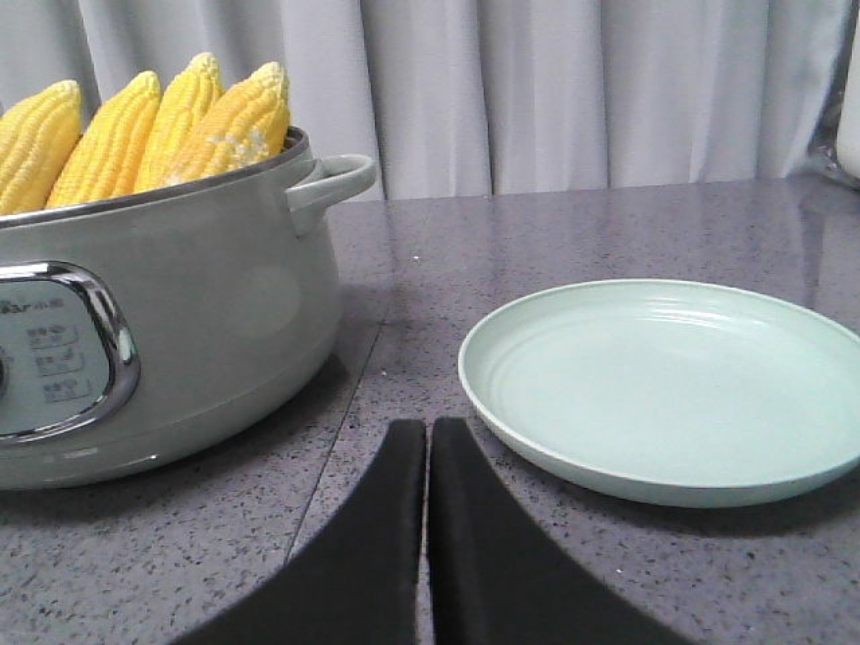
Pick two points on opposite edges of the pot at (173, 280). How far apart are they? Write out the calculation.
Actual span: about 11.8 cm
Endpoints: (146, 194), (223, 439)
Span in the image = sqrt((223 - 146)^2 + (439 - 194)^2) = 257 px
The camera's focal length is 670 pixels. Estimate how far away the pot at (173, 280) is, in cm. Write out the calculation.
Depth = focal length * actual span / span in the image = 670 * 11.8 / 257 = 30.8 cm
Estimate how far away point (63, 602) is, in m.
0.255
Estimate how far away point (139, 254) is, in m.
0.267
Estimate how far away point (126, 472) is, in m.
0.300
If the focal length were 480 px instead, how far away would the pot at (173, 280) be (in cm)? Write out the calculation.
Depth = focal length * actual span / span in the image = 480 * 11.8 / 257 = 22.0 cm
